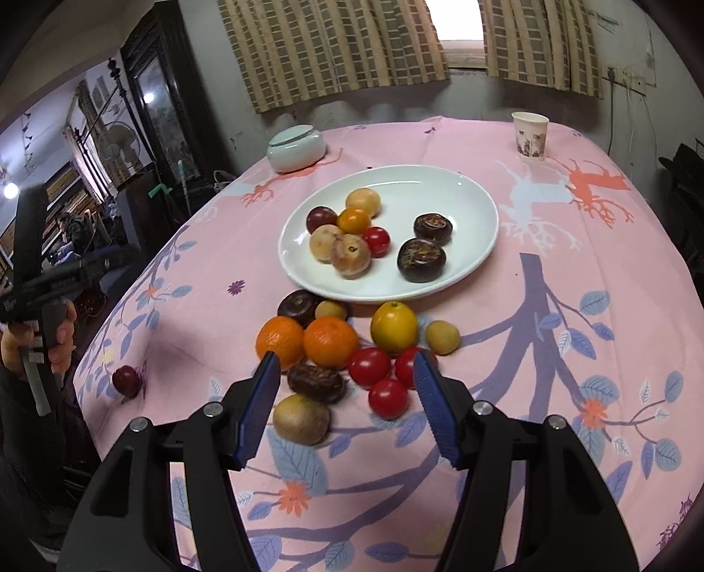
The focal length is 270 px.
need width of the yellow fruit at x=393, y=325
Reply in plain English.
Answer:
Somewhere near 3.8 centimeters.
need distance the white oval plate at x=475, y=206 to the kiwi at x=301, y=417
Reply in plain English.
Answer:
The distance is about 28.8 centimeters.
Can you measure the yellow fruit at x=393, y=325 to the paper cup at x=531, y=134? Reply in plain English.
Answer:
roughly 43.1 centimeters
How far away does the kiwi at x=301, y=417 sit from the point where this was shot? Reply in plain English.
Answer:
About 16.9 centimeters from the camera.
